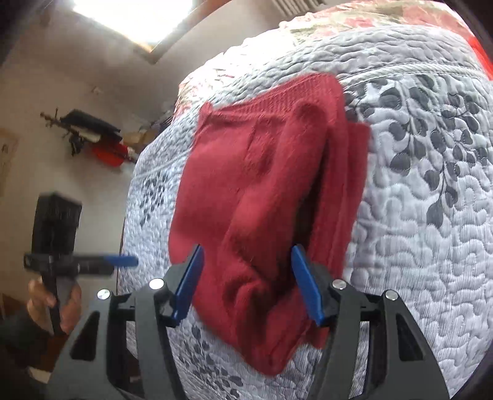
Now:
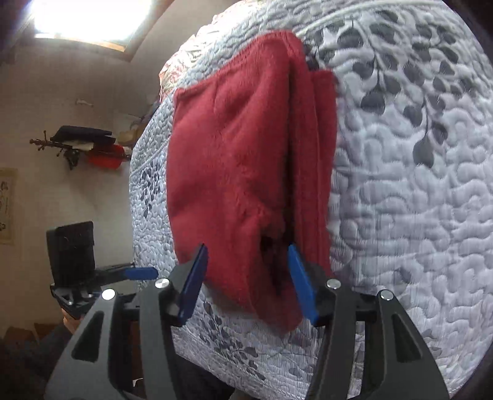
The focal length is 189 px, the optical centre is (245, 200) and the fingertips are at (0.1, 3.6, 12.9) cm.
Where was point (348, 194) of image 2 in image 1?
[365, 245]
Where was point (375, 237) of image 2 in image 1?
[383, 286]
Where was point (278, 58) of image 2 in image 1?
[319, 101]
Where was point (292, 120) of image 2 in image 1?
[322, 166]
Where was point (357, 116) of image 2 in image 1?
[385, 174]
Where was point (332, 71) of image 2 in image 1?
[369, 126]
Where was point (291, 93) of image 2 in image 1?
[326, 138]
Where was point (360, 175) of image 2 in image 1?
[379, 229]
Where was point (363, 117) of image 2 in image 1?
[390, 176]
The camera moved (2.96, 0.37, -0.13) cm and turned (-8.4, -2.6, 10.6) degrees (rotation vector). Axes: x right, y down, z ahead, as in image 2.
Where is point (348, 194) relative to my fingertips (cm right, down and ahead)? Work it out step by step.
Match in image 1: (365, 245)
Lens distortion: too large to triangulate
Estimated depth ≈ 12.6 cm
Right of the camera ≈ 7.7 cm
Down from the camera ≈ -0.5 cm
Offset = (right, down, depth) - fingertips = (7.7, -0.5, 12.6) - (0.1, 3.6, 12.9) = (7.6, -4.1, -0.3) cm
Between the fingers? no
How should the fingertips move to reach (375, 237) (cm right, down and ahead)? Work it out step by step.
Match in image 1: (383, 286)
Lens distortion: too large to triangulate
Estimated depth ≈ 11.2 cm
Right of the camera ≈ 9.5 cm
Down from the camera ≈ 2.7 cm
Offset = (right, down, depth) - fingertips = (9.5, 2.7, 11.2) - (0.1, 3.6, 12.9) = (9.4, -0.9, -1.7) cm
Between the fingers? no
